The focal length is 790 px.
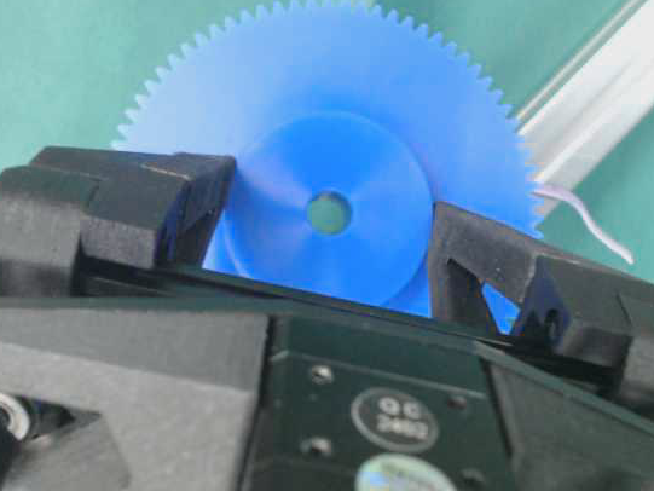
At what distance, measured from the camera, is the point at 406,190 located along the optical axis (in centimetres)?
17.6

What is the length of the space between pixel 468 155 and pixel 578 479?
100mm

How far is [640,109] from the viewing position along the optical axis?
277mm

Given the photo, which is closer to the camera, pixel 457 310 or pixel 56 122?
pixel 457 310

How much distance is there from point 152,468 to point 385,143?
102mm

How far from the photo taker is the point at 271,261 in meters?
0.177

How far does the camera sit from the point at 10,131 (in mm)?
279

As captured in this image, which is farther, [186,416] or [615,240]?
[615,240]

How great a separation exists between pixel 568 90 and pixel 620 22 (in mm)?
29

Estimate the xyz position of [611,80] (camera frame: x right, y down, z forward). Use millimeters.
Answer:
(100, -58, 277)

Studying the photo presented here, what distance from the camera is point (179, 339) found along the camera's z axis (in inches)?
3.79

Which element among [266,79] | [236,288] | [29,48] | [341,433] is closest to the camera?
[341,433]

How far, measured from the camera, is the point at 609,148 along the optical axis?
0.917 feet

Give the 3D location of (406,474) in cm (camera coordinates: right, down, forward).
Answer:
(0.8, 2.3, 8.0)

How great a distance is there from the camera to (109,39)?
275 millimetres

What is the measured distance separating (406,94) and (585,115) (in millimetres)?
125

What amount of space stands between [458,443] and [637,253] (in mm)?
227

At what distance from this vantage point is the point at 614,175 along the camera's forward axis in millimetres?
284

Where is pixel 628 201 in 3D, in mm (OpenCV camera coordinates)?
(109, -16, 286)

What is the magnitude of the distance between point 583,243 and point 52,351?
9.32 inches

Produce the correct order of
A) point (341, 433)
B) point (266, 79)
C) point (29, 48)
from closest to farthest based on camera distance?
point (341, 433) < point (266, 79) < point (29, 48)

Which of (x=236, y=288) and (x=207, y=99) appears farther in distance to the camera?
(x=207, y=99)

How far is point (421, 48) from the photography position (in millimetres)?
178
